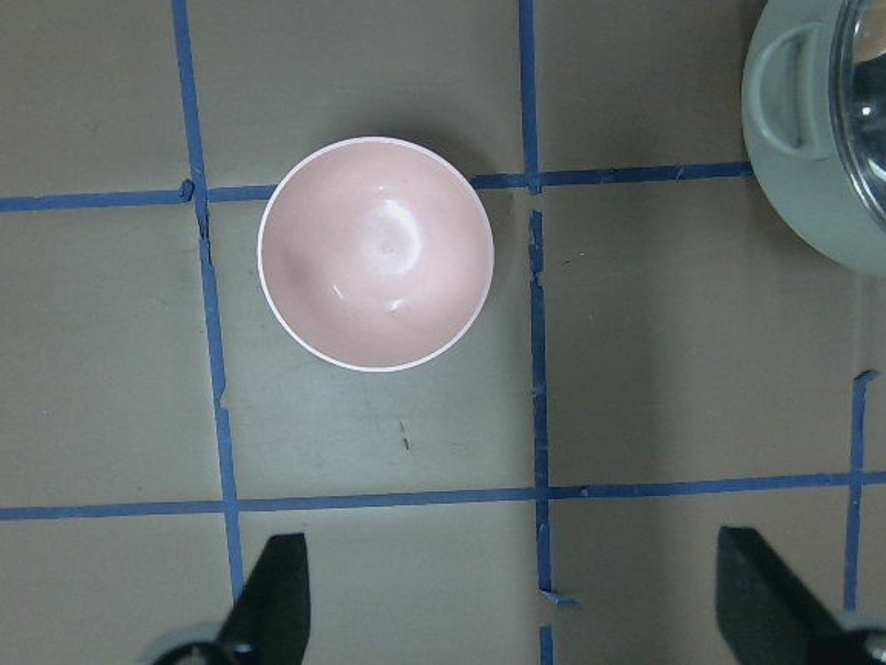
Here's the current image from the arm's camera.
Input: Up or down in my own frame, to aim at the bowl located at 375,238?
Output: up
Input: Does the bowl located at 375,238 appear on the left or right relative to the tool tip?
Output: left
Input: Along the tool's pointing axis, how far past the tip is the bowl located at 375,238, in inches? No need to be exact.
Output: 14 inches
